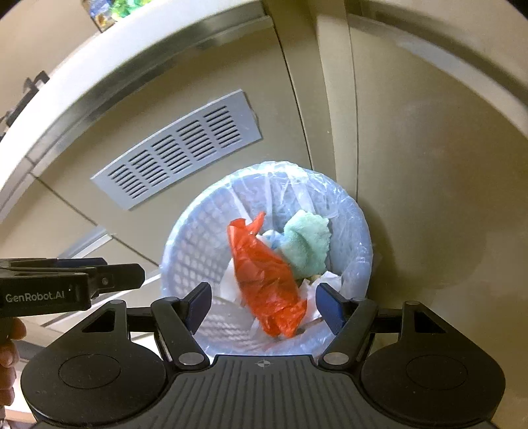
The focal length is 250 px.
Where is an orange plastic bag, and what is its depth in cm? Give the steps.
Pixel: (266, 282)
Opposite edges: (240, 289), (288, 266)
Span in the image = sqrt((288 - 240)^2 + (289 - 266)^2) = 53 px
Physical span ≈ 6.8 cm
Distance = focal length * physical span / span in the image = 250 * 6.8 / 53 = 32.1 cm
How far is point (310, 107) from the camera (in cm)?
29.9
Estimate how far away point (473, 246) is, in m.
0.137
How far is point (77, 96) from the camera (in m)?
0.165
